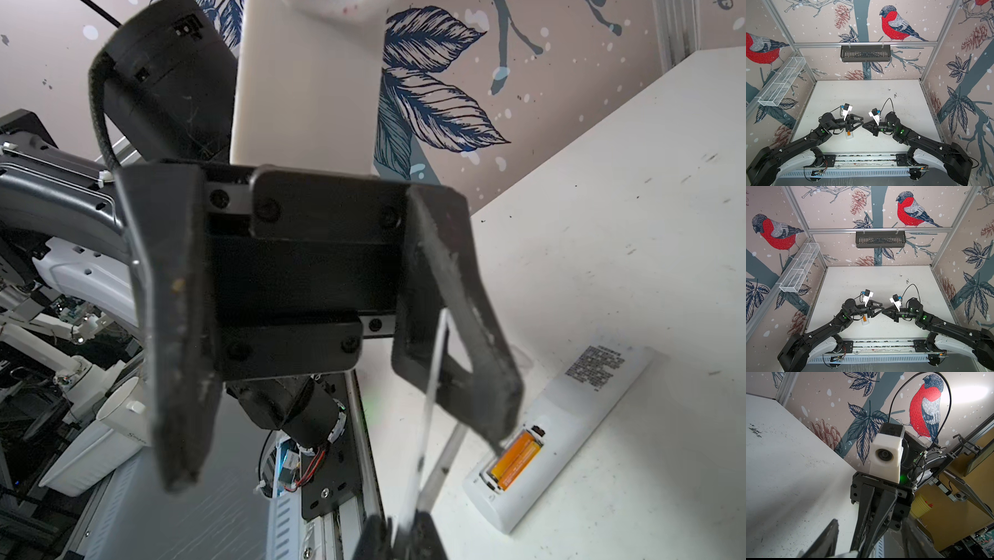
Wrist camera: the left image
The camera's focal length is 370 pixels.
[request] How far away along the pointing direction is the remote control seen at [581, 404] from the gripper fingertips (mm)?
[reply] Roughly 170 millimetres
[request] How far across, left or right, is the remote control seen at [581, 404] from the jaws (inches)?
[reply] Right 5.8 inches
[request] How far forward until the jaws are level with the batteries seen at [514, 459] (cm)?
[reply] Roughly 15.3 centimetres
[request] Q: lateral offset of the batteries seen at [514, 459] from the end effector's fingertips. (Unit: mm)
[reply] Right 95 millimetres
